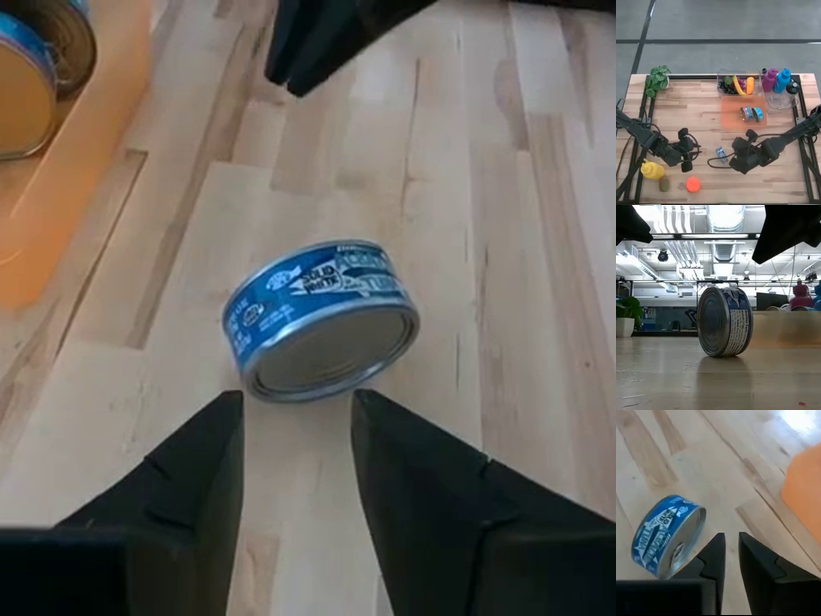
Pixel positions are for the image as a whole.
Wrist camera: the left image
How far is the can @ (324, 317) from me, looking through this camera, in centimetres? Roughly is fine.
Looks like 21 centimetres.

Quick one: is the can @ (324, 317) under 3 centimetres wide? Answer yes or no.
No

